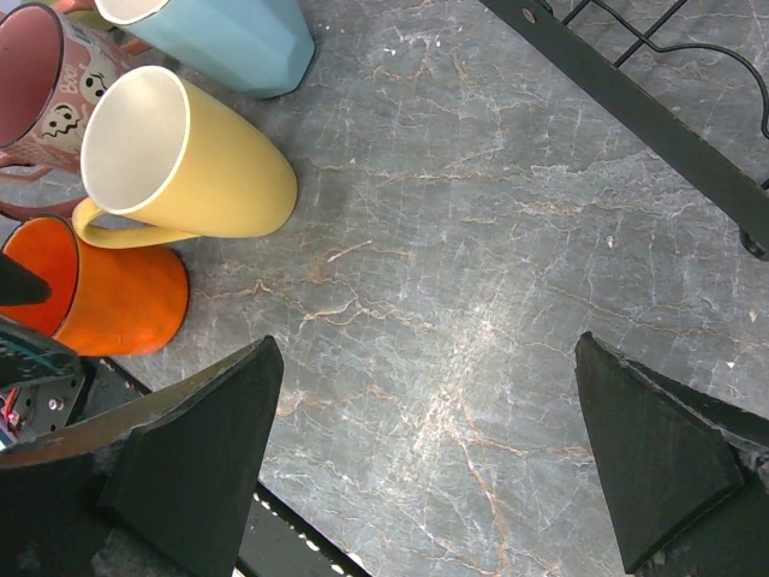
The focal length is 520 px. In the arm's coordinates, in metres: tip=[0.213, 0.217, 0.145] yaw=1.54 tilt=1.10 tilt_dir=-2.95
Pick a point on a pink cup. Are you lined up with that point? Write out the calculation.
Pink cup: pixel (22, 78)
Spot straight below the gripper: (532, 363)
Offset right in the image ≈ -0.255 m
Offset up in the image ≈ 0.156 m
Image right, in the arm's axes = (cos(yaw), sin(yaw)) = (cos(1.54), sin(1.54)) = (0.031, 1.000)
Image up, in the arm's axes = (-sin(yaw), cos(yaw)) = (-1.000, 0.031)
Move = offset right × image right + offset up × image up = -0.255 × (0.031, 1.000) + 0.156 × (-1.000, 0.031) = (-0.164, -0.250) m
New position = tip + move = (0.213, 0.217) + (-0.164, -0.250) = (0.049, -0.033) m
Length of the move = √((-0.164)² + (-0.250)²) = 0.299 m
Lined up (within 0.02 m)? 0.299 ≥ 0.02, so no
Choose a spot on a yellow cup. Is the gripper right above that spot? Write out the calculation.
Yellow cup: pixel (190, 162)
Spot straight below the gripper: (532, 363)
Offset right in the image ≈ -0.146 m
Offset up in the image ≈ 0.097 m
Image right, in the arm's axes = (cos(yaw), sin(yaw)) = (cos(1.54), sin(1.54)) = (0.031, 1.000)
Image up, in the arm's axes = (-sin(yaw), cos(yaw)) = (-1.000, 0.031)
Move = offset right × image right + offset up × image up = -0.146 × (0.031, 1.000) + 0.097 × (-1.000, 0.031) = (-0.102, -0.143) m
New position = tip + move = (0.213, 0.217) + (-0.102, -0.143) = (0.111, 0.074) m
Length of the move = √((-0.102)² + (-0.143)²) = 0.176 m
Lined up (within 0.02 m)? 0.176 ≥ 0.02, so no
